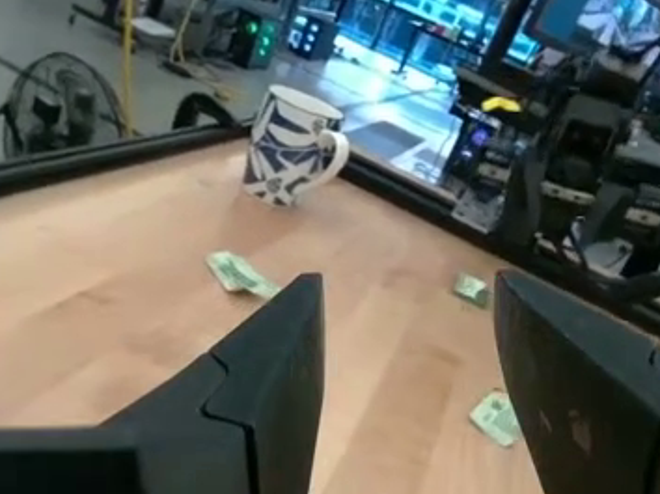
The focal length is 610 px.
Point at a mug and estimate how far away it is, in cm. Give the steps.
Pixel: (297, 157)
Edge pixels: (272, 204), (319, 99)
Size in pixels = sqrt((319 - 272)^2 + (204 - 99)^2) = 115 px
True size: about 11.8 cm
Distance from the camera = focal length * true size / size in pixels = 610 * 11.8 / 115 = 62.6 cm
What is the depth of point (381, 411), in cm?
38.3
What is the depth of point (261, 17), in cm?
445.2
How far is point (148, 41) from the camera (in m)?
4.142
